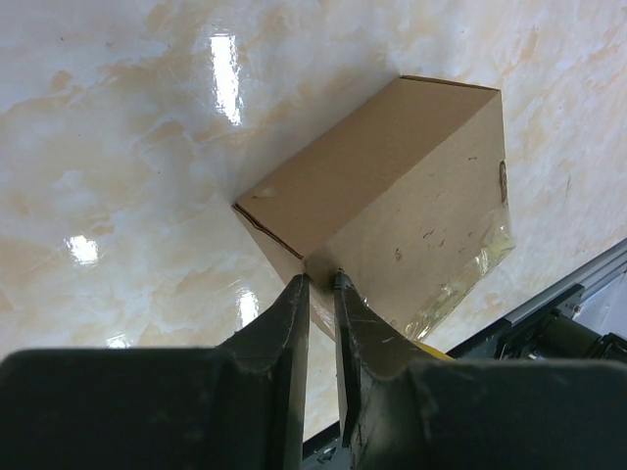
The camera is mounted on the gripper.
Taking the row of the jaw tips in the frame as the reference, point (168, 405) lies below it.
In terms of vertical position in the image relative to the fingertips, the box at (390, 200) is further up.
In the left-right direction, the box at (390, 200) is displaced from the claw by 0.026 metres to the right.
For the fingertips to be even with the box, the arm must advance 0.024 metres.
